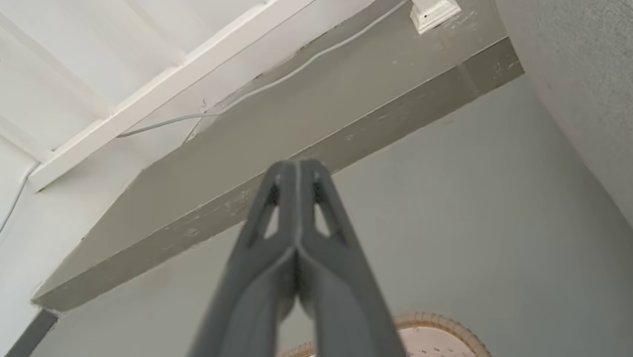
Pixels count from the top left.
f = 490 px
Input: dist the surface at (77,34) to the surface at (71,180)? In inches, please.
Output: Straight line: 12.5 in.
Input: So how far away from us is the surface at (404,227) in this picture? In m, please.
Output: 0.664 m.
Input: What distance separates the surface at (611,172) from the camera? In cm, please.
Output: It's 34.1 cm away.
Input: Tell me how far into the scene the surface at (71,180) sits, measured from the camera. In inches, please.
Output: Its depth is about 40.3 in.
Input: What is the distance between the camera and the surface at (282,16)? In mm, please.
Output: I'd say 754 mm.
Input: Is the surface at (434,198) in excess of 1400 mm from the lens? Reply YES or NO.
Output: NO.
